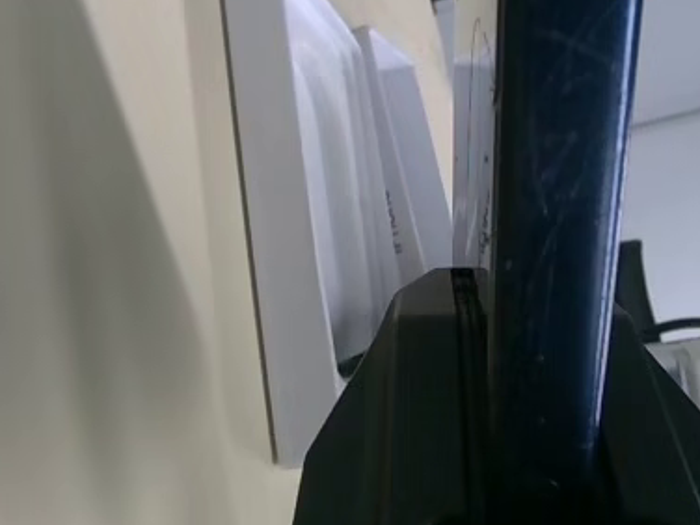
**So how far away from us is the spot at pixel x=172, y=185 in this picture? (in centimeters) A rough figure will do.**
20 cm.

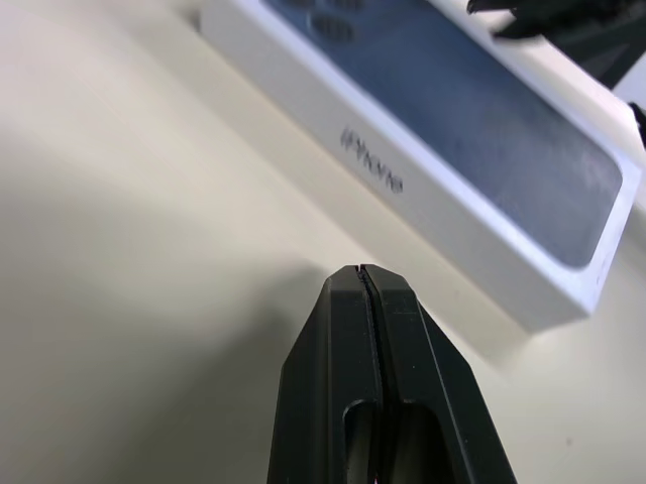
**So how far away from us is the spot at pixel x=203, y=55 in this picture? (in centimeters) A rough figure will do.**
15 cm.

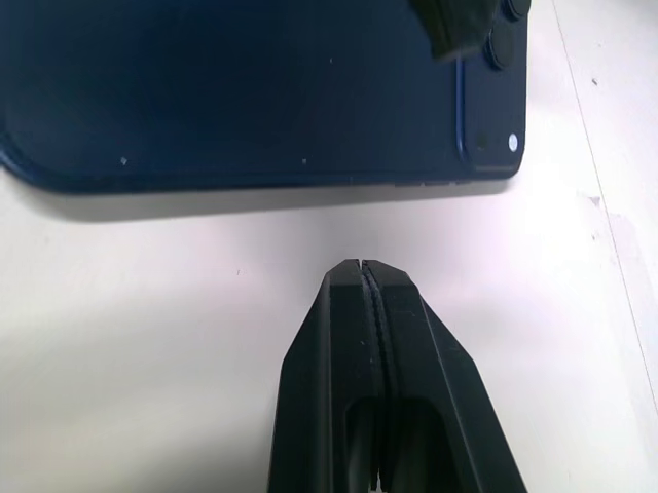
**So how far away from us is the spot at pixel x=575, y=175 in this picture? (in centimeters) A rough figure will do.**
23 cm.

